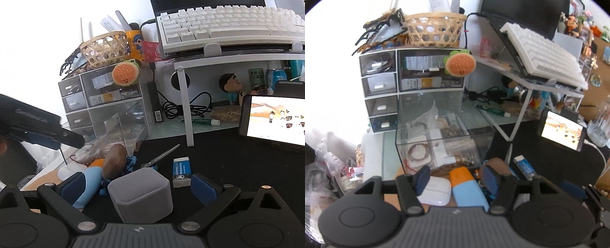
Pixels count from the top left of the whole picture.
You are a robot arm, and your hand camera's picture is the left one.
[INFO] deeper of the grey box near <141, 195> and the keyboard near <231, 25>: The keyboard
[INFO] the white shelf near <248, 57> depth: 24.0 cm
[INFO] the lit phone near <283, 123>-the drawer near <104, 117> closer to camera: The lit phone
[INFO] the eraser near <181, 168>–the lit phone near <283, 123> distance: 17.8 cm
[INFO] nearer of the eraser near <181, 168> and the point at <134, 206>: The point at <134, 206>
[INFO] the point at <184, 53> distance to camera: 26.1 cm
